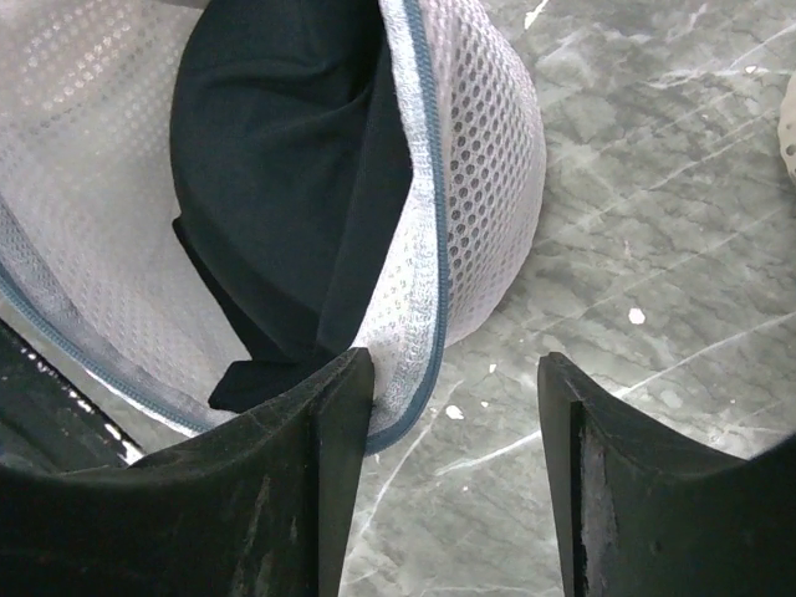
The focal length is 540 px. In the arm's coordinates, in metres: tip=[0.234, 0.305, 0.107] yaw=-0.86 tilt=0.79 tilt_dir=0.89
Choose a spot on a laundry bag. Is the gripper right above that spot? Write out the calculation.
Laundry bag: at (57, 193)
Going straight down, the gripper lands at: (455, 363)
Offset right in the image ≈ -0.126 m
Offset up in the image ≈ 0.049 m
Image right, in the arm's axes = (cos(yaw), sin(yaw)) = (cos(-0.86), sin(-0.86)) = (0.652, -0.758)
Image up, in the arm's axes = (-sin(yaw), cos(yaw)) = (0.758, 0.652)
Move = offset right × image right + offset up × image up = -0.126 × (0.652, -0.758) + 0.049 × (0.758, 0.652) = (-0.045, 0.127) m
Goal = tip + move = (0.234, 0.305) + (-0.045, 0.127) = (0.189, 0.432) m
Distance to move = √((-0.045)² + 0.127²) = 0.135 m
Lined up (within 0.02 m)? 0.135 ≥ 0.02, so no
